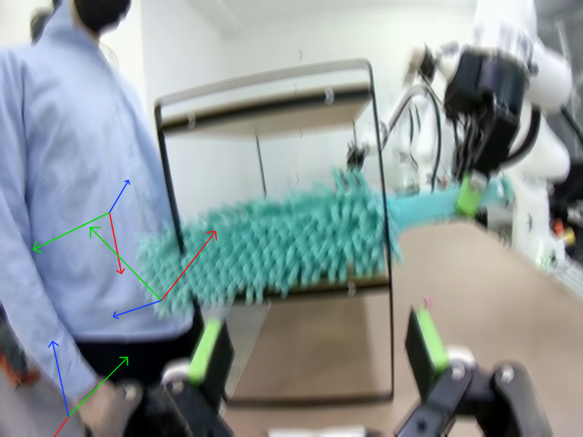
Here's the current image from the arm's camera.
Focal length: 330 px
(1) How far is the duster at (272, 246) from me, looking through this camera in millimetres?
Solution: 300 millimeters
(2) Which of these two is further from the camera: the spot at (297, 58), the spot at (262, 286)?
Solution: the spot at (297, 58)
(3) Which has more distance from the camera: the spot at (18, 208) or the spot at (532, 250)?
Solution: the spot at (532, 250)
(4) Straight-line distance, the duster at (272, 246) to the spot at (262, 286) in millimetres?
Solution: 40 millimeters
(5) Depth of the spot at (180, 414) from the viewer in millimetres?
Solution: 82 millimeters
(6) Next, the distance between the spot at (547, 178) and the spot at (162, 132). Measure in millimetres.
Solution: 978 millimeters
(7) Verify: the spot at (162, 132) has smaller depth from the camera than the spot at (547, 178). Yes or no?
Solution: yes
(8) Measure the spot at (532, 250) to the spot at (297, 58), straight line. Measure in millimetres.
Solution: 3242 millimeters
